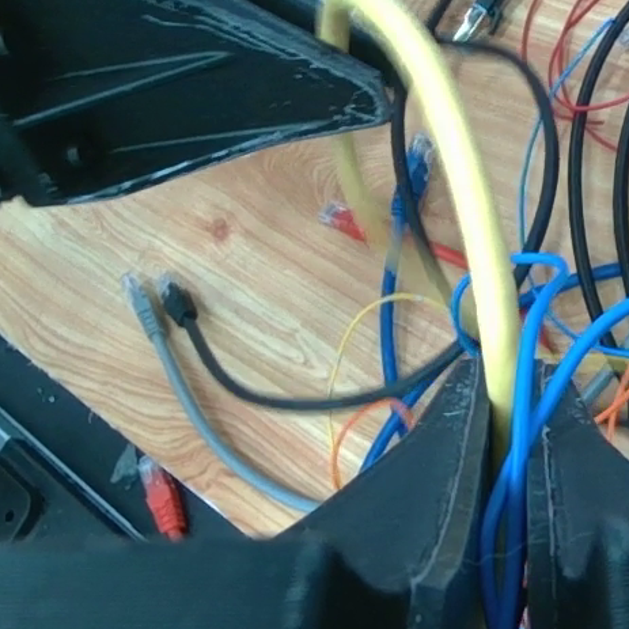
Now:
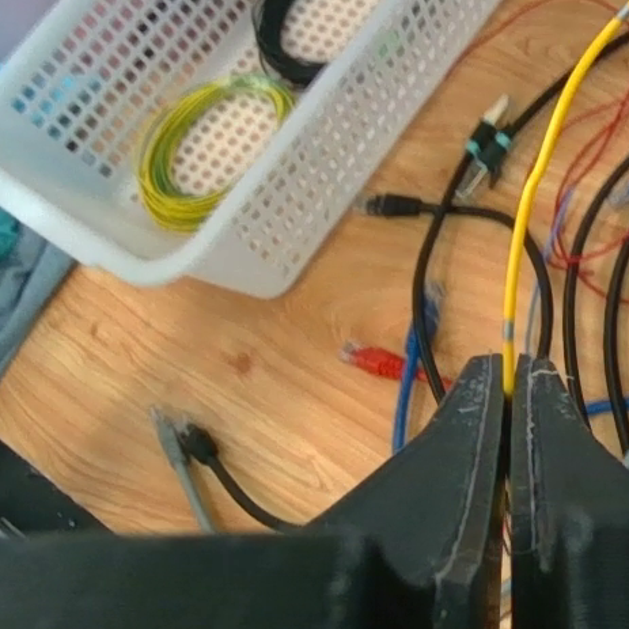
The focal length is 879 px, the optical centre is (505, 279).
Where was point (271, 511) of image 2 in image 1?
[251, 388]
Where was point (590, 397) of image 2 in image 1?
[597, 262]
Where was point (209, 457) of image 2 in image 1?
[189, 321]
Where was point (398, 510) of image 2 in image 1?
on the gripper
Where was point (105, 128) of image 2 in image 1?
out of view
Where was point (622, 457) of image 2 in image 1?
out of view
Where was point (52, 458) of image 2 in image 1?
[26, 332]
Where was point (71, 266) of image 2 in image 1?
hidden
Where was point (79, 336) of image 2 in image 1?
hidden
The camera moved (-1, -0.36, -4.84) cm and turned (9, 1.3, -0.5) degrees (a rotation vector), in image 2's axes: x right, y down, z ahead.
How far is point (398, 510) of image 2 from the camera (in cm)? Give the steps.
Same point in image 1: it moves with the camera, so can't triangulate
Depth by eye ≈ 8.2 cm
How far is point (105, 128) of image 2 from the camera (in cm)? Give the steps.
Same point in image 1: out of view, so can't triangulate
Depth by eye ≈ 60.9 cm
